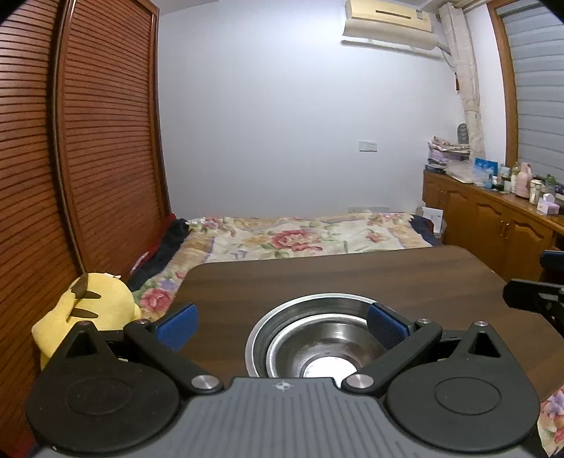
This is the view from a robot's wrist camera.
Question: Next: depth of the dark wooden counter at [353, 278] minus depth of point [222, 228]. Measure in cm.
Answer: About -99.4cm.

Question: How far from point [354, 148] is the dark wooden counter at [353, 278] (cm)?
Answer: About 198.2cm.

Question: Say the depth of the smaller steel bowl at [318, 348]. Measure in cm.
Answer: About 28.5cm.

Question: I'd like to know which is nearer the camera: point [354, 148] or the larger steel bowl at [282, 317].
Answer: The larger steel bowl at [282, 317].

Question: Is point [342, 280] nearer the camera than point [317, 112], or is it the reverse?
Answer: Point [342, 280].

